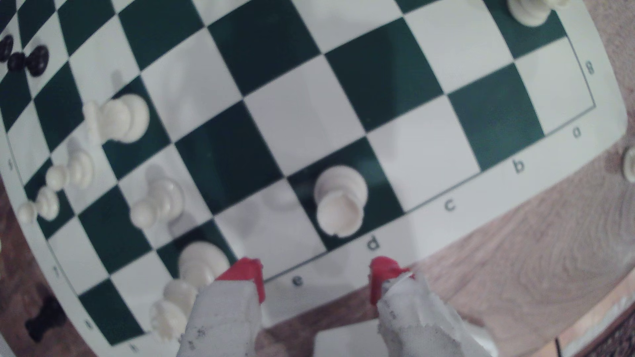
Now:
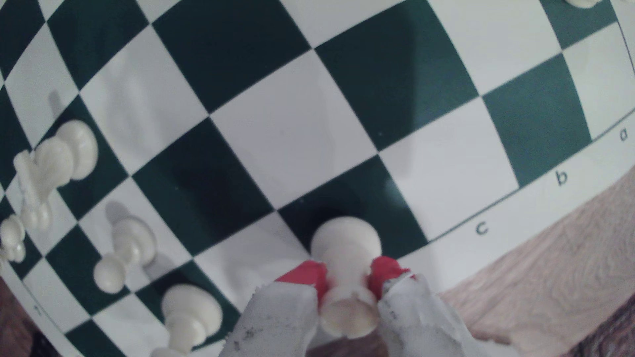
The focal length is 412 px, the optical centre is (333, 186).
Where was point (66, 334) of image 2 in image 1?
[80, 296]
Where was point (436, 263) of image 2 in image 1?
[411, 233]
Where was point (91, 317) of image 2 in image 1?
[109, 276]
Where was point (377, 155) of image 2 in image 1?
[365, 136]
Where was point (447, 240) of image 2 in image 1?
[420, 213]
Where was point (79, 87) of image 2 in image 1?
[141, 69]
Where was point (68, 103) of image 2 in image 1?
[129, 81]
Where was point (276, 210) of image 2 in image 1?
[285, 177]
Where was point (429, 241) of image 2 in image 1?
[404, 212]
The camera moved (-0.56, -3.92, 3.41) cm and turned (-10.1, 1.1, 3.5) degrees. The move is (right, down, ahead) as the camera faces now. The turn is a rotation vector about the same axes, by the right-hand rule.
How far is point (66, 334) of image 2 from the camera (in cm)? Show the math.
In image 1: (80, 296)
Lens distortion: too large to triangulate
Depth ≈ 15.4 cm
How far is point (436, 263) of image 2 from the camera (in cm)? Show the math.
In image 1: (411, 233)
Lens distortion: small
With the camera's turn undone = (411, 233) rotated by (10.1, -1.1, -3.5) degrees = (403, 156)
Disparity in y = 156 - 263 = -107 px
Pixels from centre = 156 - 186 = -30 px
Depth = (focal length * move down - pixels from centre * move ahead) / disparity = (412 * (-3.92) - (-30) * 3.41) / (-107) = (-1615.04 - (-102.3)) / (-107) = -1512.74 / (-107) = 14.1 cm
